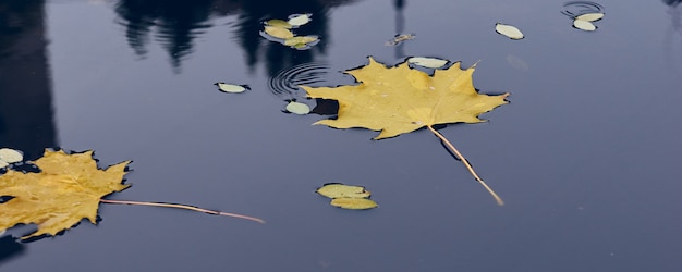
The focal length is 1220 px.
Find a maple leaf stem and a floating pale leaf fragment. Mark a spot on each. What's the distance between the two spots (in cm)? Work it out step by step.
Maple leaf stem: pixel (184, 206), depth: about 83.9 cm
Floating pale leaf fragment: pixel (342, 190), depth: about 84.4 cm
Gap in the image plane: about 10.9 cm
Depth gap = 84.4 - 83.9 = 0.5 cm
Distance = sqrt(gap in the image plane^2 + depth gap^2) = sqrt(10.9^2 + 0.5^2) = 10.9 cm
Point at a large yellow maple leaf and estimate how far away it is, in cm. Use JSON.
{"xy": [408, 101], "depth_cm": 92.3}
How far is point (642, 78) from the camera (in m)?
0.98
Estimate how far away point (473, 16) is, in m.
1.09
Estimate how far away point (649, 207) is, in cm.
83.1
